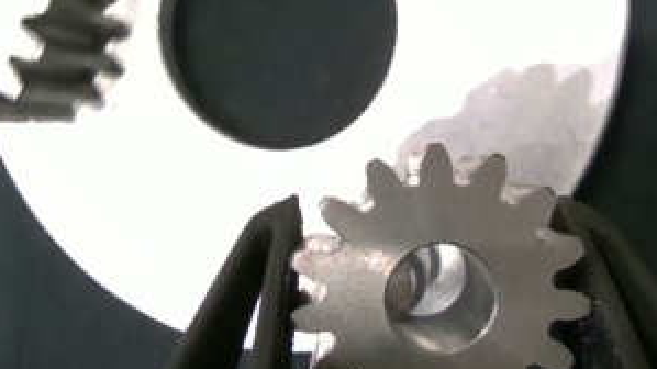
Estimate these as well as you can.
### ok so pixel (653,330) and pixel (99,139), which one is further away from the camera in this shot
pixel (99,139)

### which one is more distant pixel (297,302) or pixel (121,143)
pixel (121,143)

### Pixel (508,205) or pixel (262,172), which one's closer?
pixel (508,205)

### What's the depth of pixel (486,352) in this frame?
about 0.095 m

